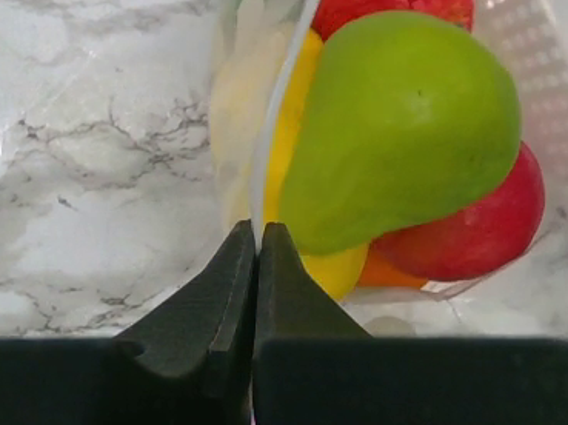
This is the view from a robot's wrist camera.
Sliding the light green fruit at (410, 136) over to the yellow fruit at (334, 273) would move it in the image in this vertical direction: down.
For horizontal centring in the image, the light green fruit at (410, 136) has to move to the left.
